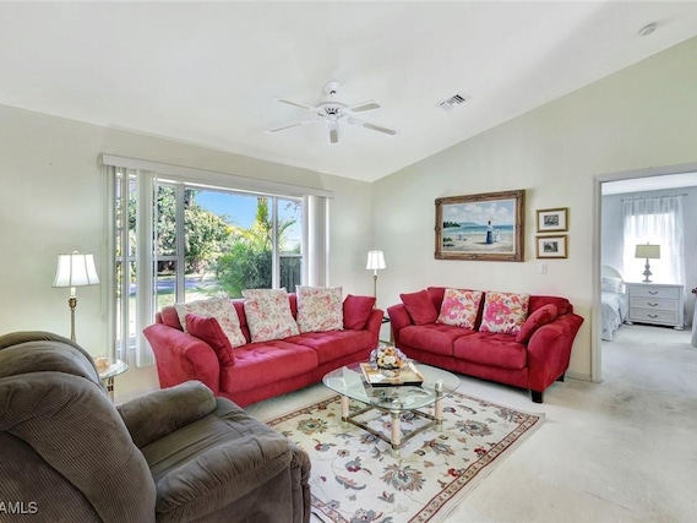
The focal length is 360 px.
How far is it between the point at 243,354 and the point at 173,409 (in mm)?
1251

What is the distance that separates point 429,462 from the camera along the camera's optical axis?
224cm

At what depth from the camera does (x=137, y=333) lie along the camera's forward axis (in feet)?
10.7

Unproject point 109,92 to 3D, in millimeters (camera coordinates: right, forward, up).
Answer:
(-1782, 2700, 1261)

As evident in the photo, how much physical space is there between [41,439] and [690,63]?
487 cm

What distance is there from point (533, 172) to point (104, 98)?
4.15 meters

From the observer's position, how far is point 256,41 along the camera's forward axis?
2.44 metres

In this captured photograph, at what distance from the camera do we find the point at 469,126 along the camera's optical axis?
4.29m

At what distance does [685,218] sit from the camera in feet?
20.3

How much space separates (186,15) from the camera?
2152mm

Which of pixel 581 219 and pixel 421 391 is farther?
pixel 581 219

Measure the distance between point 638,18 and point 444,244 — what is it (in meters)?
2.78

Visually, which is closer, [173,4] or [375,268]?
[173,4]

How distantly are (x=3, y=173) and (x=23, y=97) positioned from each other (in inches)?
22.4

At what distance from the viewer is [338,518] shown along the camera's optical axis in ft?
5.85

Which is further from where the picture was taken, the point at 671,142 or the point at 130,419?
the point at 671,142

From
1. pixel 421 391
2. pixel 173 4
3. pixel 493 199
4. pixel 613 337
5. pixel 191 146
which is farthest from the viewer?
pixel 613 337

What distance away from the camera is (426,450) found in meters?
2.37

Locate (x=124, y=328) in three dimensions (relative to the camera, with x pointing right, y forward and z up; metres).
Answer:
(-1.97, 3.19, -0.59)

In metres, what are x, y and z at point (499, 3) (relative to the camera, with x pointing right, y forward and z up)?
(0.99, 2.41, 1.70)

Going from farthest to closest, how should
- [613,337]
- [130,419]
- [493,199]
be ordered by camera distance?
[613,337] → [493,199] → [130,419]

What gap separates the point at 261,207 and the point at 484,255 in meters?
2.81

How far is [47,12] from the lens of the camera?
2.00 meters
